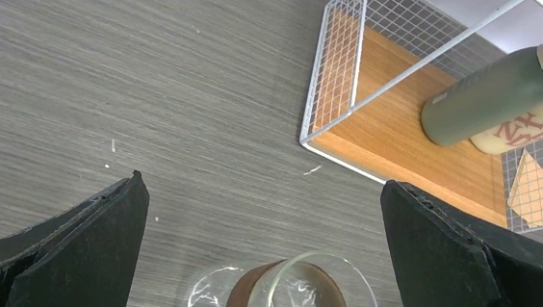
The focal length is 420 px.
1. The spot at x=81, y=219 is how far from the camera, in centimetres?
10.4
2. Is the spot at x=247, y=238 farther from the camera than the spot at x=329, y=141, or is it the other way around?
spot at x=329, y=141
3. What distance is the spot at x=168, y=1 from the camera at, in centimetres?
39.7
